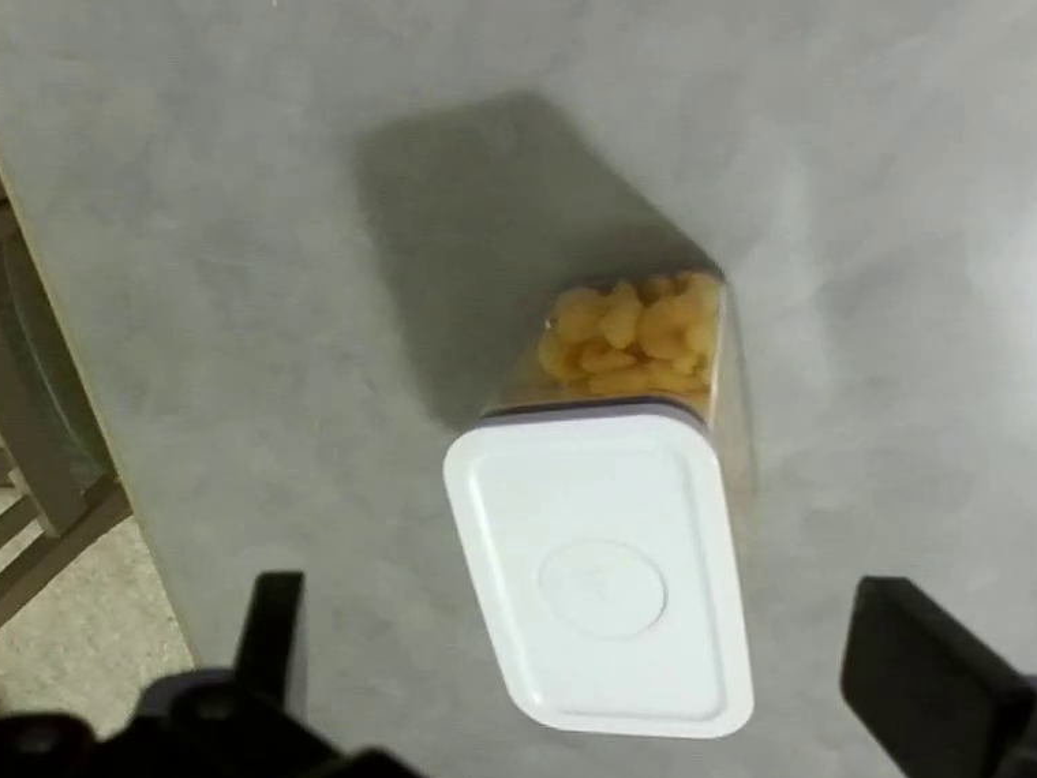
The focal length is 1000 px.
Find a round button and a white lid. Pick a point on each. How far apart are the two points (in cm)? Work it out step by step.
Round button: pixel (599, 582), depth ≈ 40.4 cm
White lid: pixel (581, 486), depth ≈ 38.3 cm
Difference across the image ≈ 4.0 cm
Depth difference = 40.4 - 38.3 = 2.1 cm
Total distance = sqrt(difference across the image^2 + depth difference^2) = sqrt(4.0^2 + 2.1^2) = 4.5 cm
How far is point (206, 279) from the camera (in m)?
0.583
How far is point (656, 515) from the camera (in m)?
0.379
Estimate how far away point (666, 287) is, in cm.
47.4
